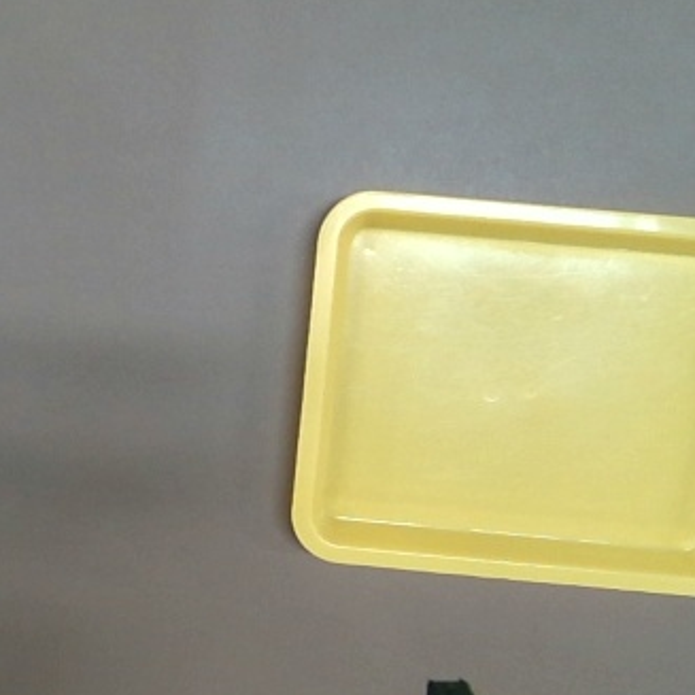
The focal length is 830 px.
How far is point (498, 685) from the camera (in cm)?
63.5
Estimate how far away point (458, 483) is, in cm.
61.0
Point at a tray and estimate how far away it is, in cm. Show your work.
Location: (545, 400)
Opposite edges: (534, 579), (569, 208)
Span in pixels = sqrt((569 - 534)^2 + (579 - 208)^2) = 373 px
True span ≈ 26.1 cm
Distance = focal length * true span / span in pixels = 830 * 26.1 / 373 = 58.1 cm
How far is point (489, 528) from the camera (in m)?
0.614
